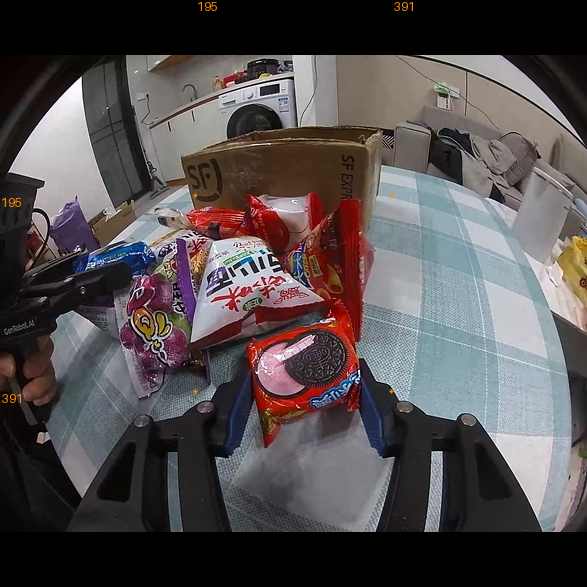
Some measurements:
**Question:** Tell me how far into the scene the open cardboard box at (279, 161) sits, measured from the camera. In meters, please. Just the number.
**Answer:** 0.160

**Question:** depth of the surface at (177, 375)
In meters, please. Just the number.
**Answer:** 0.147

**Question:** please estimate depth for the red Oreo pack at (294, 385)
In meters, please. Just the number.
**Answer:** 0.102

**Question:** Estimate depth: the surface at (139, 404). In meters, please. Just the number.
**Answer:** 0.129

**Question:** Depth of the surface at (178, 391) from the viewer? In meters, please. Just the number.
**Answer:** 0.139

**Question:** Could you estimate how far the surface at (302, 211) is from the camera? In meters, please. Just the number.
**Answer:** 0.173

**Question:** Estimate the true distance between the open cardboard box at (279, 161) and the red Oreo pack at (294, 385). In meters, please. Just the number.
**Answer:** 0.171

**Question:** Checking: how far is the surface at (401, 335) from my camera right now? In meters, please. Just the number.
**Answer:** 0.159

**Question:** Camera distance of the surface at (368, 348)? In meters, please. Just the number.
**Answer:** 0.154

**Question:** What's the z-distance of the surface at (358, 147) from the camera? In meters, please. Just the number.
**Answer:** 0.131

